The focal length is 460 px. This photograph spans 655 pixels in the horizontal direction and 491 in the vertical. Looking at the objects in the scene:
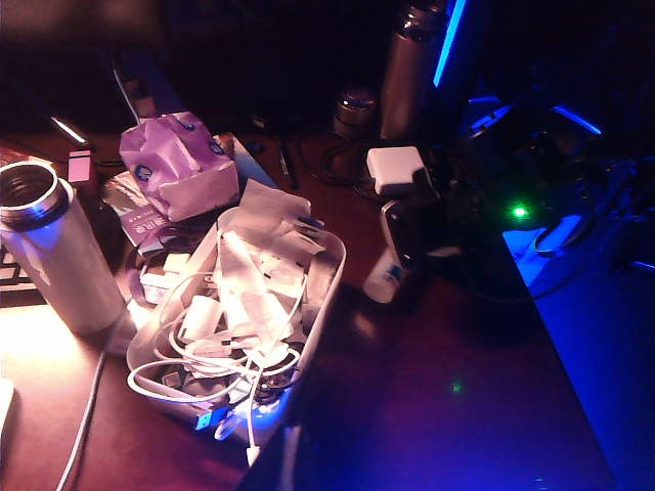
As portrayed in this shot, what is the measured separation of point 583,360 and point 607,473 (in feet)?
3.398

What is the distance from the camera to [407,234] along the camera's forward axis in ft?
1.620

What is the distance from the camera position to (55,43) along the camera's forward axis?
0.640 meters

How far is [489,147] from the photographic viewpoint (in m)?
0.424

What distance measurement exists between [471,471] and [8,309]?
1.730 ft

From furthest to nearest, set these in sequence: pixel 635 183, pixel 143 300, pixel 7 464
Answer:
1. pixel 143 300
2. pixel 7 464
3. pixel 635 183

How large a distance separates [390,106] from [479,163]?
12.16 inches

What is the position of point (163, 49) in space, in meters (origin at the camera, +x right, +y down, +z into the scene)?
(-0.252, -0.288, 0.682)

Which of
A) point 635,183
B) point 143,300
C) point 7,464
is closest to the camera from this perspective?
point 635,183

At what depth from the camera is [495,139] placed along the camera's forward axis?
0.420 meters

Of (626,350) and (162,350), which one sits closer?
(162,350)

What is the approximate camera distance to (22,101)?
73.9 cm

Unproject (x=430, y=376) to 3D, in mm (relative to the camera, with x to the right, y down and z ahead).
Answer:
(105, 146, 519)

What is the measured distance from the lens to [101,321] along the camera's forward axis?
51.0 cm

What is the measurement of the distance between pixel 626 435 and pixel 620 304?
0.437m

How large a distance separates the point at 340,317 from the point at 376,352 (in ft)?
0.195

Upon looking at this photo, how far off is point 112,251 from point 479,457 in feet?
1.592

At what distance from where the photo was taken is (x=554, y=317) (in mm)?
1466

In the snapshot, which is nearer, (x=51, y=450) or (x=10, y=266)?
(x=51, y=450)

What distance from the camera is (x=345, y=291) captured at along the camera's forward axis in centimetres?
57.9

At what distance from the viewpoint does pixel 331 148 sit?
2.406 ft

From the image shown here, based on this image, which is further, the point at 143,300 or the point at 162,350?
the point at 143,300

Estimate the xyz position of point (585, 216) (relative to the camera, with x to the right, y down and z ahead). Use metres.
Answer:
(0.211, -0.026, 0.396)
